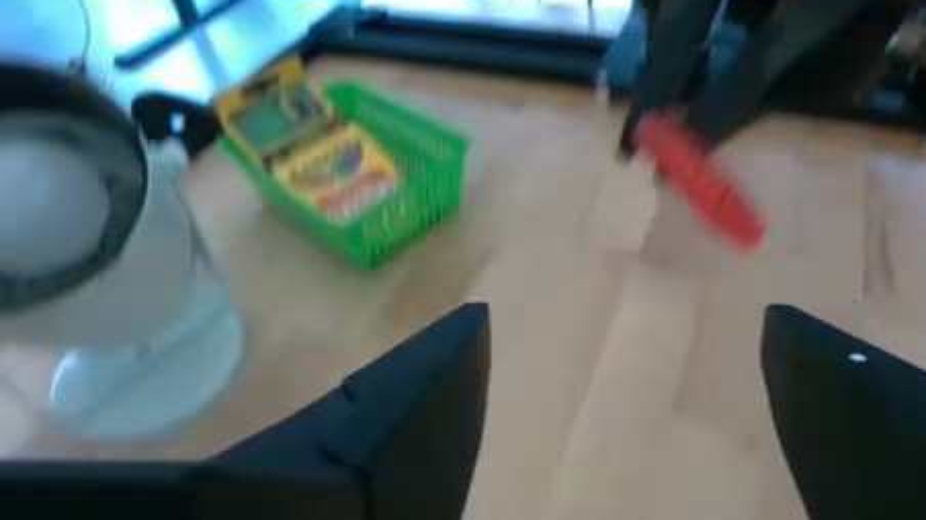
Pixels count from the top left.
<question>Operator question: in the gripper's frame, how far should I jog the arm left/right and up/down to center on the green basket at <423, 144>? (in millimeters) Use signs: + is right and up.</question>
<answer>(-113, -58)</answer>
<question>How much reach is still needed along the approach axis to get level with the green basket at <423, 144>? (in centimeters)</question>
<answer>37.5</answer>
